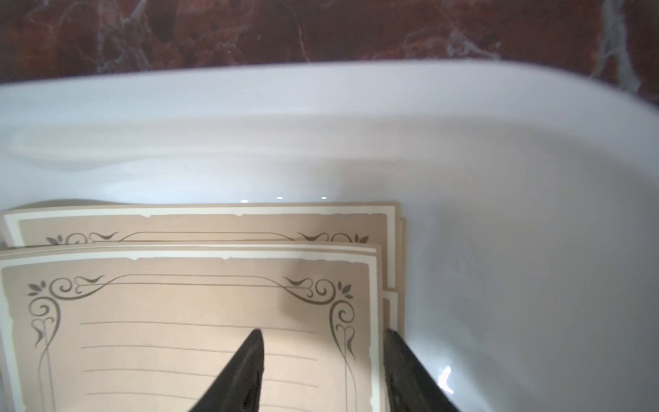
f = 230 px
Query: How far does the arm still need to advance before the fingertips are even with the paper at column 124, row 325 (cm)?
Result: Around 1.9 centimetres forward.
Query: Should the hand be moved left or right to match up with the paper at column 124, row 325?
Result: Left!
